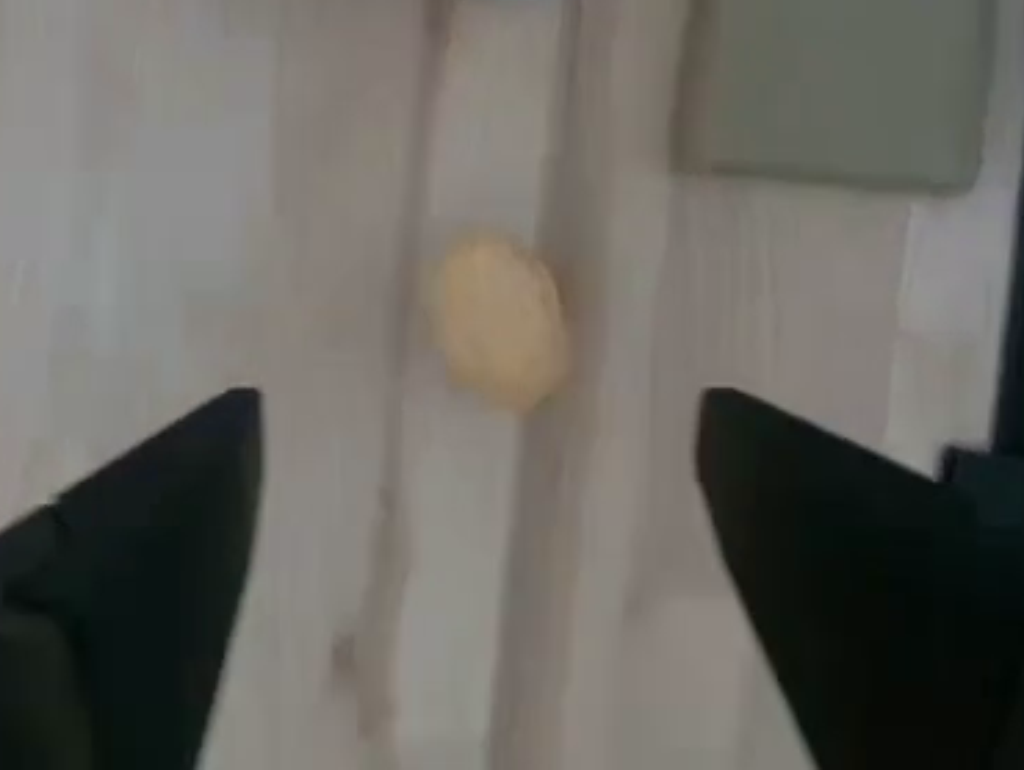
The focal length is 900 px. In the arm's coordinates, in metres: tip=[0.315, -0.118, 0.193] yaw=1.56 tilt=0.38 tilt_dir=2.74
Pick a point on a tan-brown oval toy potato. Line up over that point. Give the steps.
Tan-brown oval toy potato: pixel (496, 300)
Going straight down, the gripper lands at: (352, 333)
Gap right in the picture ≈ 0.043 m
Gap up in the picture ≈ 0.012 m
Picture right, in the arm's axes = (cos(yaw), sin(yaw)) = (cos(1.56), sin(1.56)) = (0.011, 1.000)
Picture up, in the arm's axes = (-sin(yaw), cos(yaw)) = (-1.000, 0.011)
Move = gap right × picture right + gap up × picture up = 0.043 × (0.011, 1.000) + 0.012 × (-1.000, 0.011) = (-0.012, 0.043) m
Target = tip + move = (0.315, -0.118) + (-0.012, 0.043) = (0.303, -0.075) m
Length of the move = √((-0.012)² + 0.043²) = 0.045 m
Lined up before moving (within 0.02 m)? 0.045 ≥ 0.02, so no
